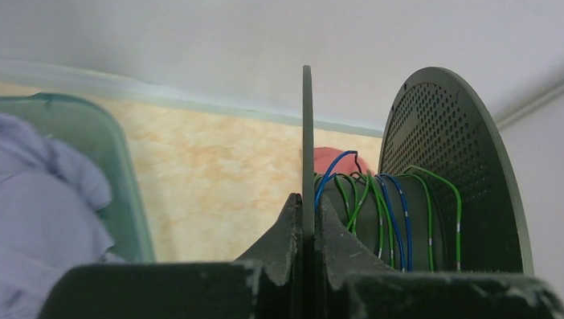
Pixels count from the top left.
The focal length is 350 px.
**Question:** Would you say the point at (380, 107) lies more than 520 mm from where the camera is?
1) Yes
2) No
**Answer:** 1) Yes

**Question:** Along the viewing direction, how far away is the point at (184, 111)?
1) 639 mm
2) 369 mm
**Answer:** 1) 639 mm

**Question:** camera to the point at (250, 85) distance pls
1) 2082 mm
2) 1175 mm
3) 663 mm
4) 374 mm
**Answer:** 3) 663 mm

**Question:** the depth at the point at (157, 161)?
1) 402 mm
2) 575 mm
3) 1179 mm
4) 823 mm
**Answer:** 2) 575 mm

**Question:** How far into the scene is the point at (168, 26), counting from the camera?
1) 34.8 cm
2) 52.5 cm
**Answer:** 2) 52.5 cm

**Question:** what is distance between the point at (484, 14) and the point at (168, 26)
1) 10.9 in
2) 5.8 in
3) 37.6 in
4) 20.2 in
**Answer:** 4) 20.2 in

